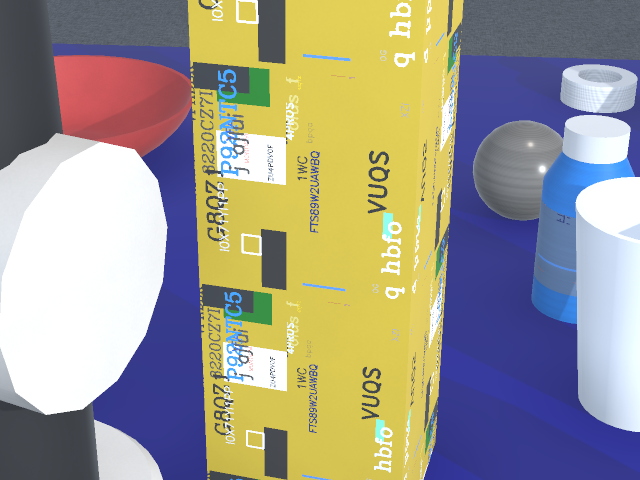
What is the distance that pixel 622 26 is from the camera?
4037 mm

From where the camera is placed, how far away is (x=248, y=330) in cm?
39.6

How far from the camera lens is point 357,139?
355 millimetres

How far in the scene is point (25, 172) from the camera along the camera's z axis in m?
0.32

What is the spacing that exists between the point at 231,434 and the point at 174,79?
411 millimetres

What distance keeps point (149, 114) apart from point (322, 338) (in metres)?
0.43

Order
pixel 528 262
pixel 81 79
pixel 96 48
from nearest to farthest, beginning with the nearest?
1. pixel 528 262
2. pixel 81 79
3. pixel 96 48

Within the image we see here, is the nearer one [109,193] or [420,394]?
[109,193]

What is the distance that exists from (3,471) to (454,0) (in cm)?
20.5

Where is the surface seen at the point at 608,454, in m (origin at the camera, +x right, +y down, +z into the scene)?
(0.117, 0.087, 0.477)

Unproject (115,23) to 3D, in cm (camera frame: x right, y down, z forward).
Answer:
(-69.8, -73.9, 401.5)

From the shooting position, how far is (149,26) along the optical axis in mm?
3986

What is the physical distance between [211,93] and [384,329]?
0.09 metres

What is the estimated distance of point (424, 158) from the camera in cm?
36.4

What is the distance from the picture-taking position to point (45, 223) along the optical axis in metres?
0.31

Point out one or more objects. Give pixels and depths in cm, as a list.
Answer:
- ball [515,167]: 64.3 cm

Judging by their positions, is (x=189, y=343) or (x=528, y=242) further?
(x=528, y=242)

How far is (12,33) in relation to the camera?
12.08 inches
